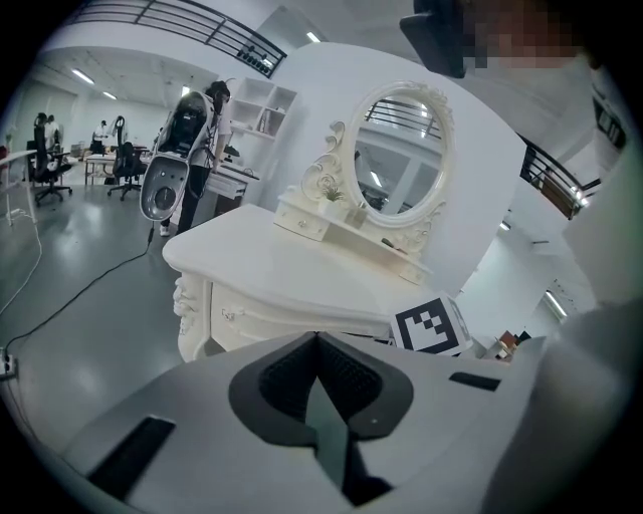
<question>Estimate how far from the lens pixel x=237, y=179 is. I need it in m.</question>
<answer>Around 1.28 m.</answer>
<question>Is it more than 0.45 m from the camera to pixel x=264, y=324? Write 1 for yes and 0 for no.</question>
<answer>0</answer>
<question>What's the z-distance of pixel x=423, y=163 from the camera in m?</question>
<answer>Around 2.03 m.</answer>
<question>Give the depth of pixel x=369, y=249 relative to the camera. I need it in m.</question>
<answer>Around 0.58 m.</answer>
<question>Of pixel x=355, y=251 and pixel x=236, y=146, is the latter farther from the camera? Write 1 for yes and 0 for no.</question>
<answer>1</answer>
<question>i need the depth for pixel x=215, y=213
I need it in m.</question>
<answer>Around 2.02 m.</answer>
